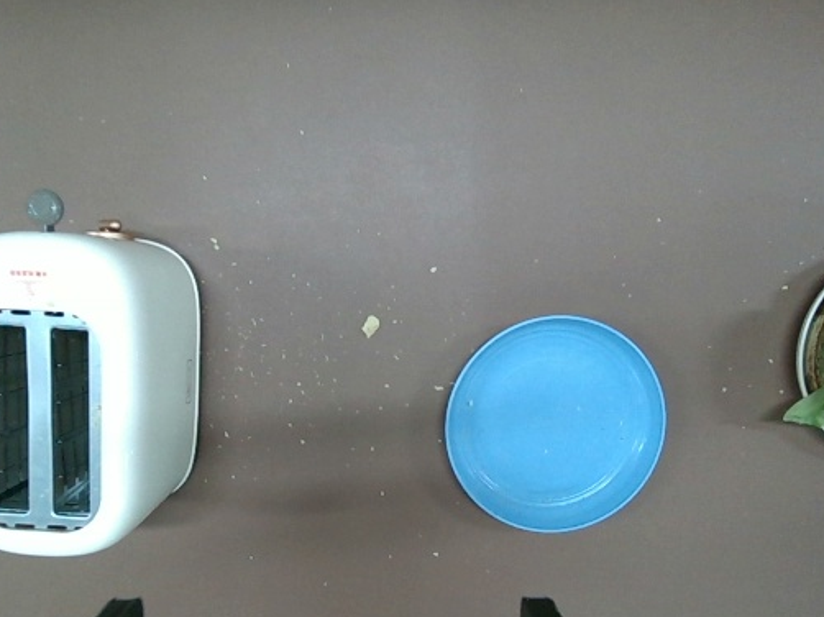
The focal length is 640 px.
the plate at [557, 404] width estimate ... 199 mm.
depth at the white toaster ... 435 mm.
